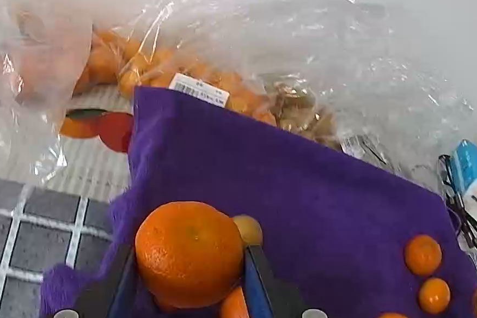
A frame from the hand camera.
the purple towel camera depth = 30.2 cm
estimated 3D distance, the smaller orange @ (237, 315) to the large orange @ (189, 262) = 8.7 cm
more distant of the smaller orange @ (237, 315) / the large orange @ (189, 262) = The smaller orange
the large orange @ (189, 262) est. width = 3.6 cm
